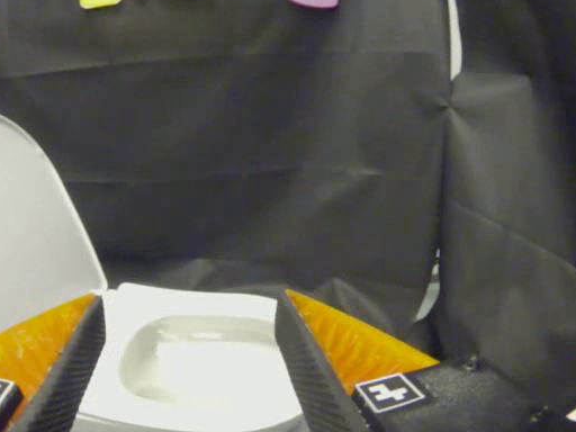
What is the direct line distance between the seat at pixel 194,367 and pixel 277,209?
about 68.0 cm
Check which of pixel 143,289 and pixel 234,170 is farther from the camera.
pixel 234,170
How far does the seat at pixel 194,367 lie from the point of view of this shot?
about 59.2 cm
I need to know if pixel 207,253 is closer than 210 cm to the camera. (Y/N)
Y
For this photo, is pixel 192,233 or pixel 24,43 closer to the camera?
pixel 24,43
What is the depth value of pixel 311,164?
about 109.3 cm
